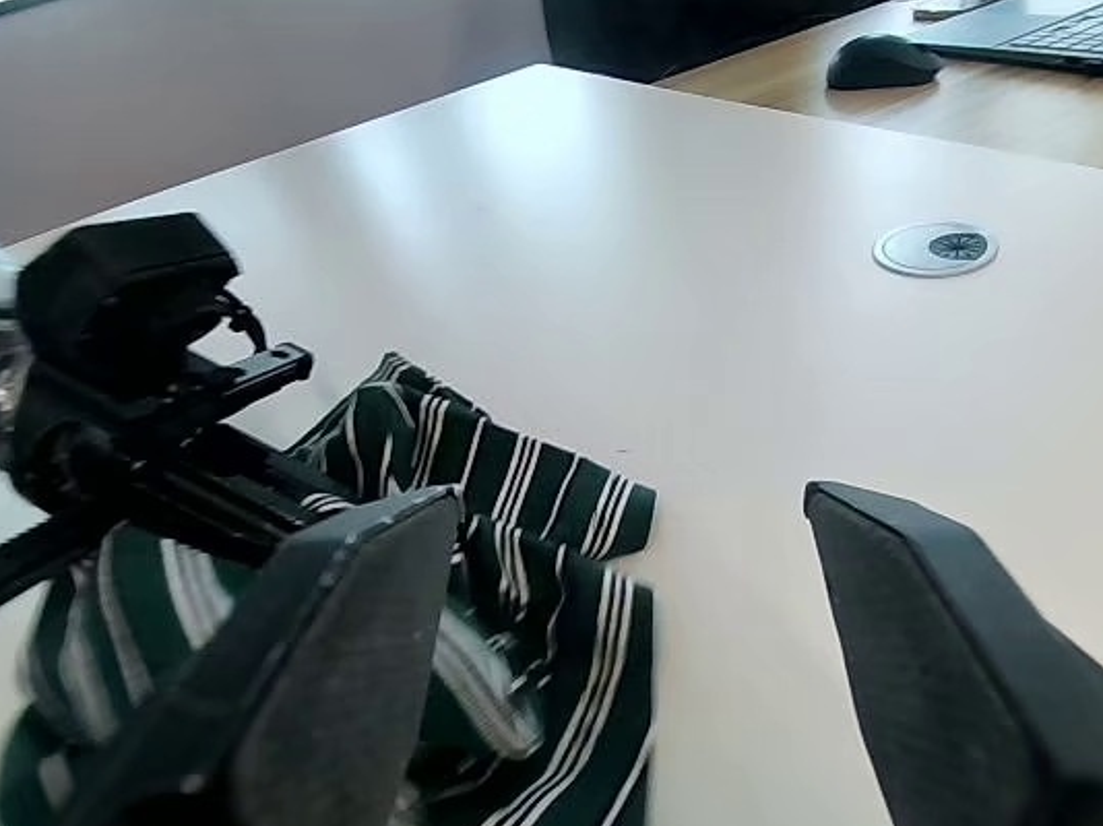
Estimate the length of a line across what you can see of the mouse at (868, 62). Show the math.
True size ≈ 9.5 cm
Opposite edges: (828, 64), (939, 59)
Size in pixels = √((939 − 828)² + (64 − 59)²) = 111 px
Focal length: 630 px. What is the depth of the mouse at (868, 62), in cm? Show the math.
Distance = focal length × true size ÷ size in pixels = 630 × 9.5 ÷ 111 = 53.9 cm
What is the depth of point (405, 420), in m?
0.265
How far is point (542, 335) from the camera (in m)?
0.350
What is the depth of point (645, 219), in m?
0.438
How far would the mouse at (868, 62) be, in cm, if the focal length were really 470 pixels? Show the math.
Distance = focal length × true size ÷ size in pixels = 470 × 9.5 ÷ 111 = 40.2 cm
